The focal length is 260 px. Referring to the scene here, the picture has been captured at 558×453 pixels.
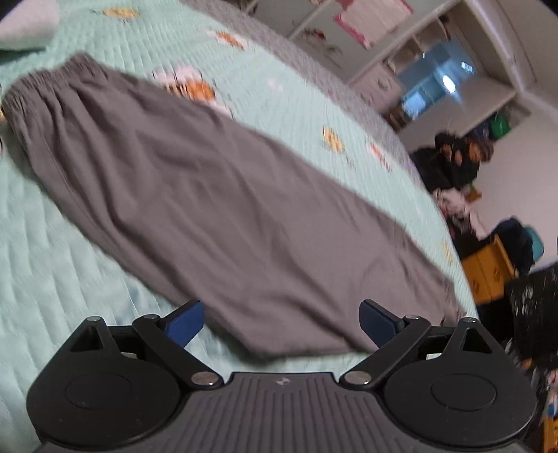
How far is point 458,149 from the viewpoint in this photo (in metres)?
1.674

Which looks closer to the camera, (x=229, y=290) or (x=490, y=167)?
(x=229, y=290)

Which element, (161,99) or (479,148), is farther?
(479,148)

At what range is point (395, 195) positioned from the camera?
0.652m

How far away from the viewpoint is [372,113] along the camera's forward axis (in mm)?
1370

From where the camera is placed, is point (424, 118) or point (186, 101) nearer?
point (186, 101)

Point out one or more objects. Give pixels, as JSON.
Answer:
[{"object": "mint quilt", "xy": [52, 264]}]

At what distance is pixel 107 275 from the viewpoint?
136 mm

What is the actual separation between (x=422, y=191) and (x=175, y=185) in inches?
42.10

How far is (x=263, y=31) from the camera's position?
0.910 metres

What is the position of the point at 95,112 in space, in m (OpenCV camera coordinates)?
(-0.137, -0.093, 0.136)

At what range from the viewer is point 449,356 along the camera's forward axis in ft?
0.198

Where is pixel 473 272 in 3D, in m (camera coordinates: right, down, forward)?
(1.239, 0.211, 1.353)

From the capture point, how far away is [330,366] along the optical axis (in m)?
0.206

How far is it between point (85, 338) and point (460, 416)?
116 mm

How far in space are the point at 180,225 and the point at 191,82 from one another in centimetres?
25.8

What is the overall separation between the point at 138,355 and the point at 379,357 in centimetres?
8.4

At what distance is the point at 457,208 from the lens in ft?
5.856
